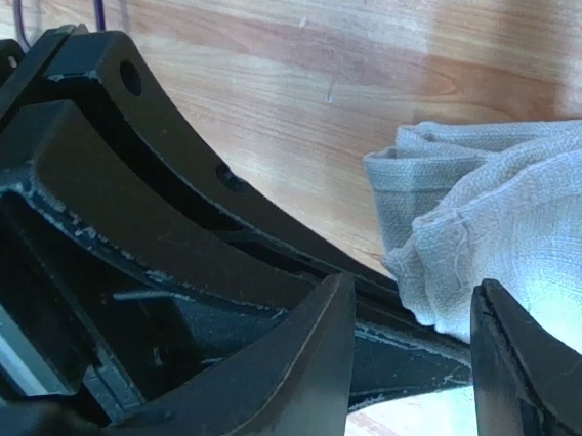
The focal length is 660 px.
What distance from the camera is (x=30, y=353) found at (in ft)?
0.43

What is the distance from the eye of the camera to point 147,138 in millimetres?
145

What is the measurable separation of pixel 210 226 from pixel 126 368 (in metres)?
0.04

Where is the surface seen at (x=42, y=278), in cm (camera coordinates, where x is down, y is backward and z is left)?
(1.1, -13.1, 4.5)

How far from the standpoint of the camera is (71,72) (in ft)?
0.44

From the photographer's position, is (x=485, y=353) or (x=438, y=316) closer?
(x=485, y=353)

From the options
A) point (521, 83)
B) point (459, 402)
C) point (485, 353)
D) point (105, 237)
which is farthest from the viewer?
point (459, 402)

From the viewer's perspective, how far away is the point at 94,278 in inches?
5.44

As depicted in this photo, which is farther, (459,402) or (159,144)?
(459,402)

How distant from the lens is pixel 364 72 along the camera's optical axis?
8.45 inches

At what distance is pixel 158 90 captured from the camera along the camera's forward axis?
15.7 cm

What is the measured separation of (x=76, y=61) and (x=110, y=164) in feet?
0.07

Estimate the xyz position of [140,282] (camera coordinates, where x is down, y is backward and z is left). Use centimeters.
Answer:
(1.3, -13.9, 2.9)

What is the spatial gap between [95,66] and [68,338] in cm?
5.3

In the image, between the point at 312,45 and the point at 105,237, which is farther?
the point at 312,45

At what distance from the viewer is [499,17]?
17.6 centimetres

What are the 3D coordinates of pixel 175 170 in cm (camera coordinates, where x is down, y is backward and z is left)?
(-1.0, -14.9, 2.4)

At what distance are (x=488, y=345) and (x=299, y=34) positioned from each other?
15.5 centimetres

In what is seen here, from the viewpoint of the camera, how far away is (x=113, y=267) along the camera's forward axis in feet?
0.46

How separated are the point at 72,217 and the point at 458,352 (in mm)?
96

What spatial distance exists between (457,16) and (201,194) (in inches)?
3.62

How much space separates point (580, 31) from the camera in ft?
0.53

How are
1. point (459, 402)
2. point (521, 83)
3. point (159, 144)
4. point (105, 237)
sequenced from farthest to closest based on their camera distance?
point (459, 402)
point (521, 83)
point (159, 144)
point (105, 237)
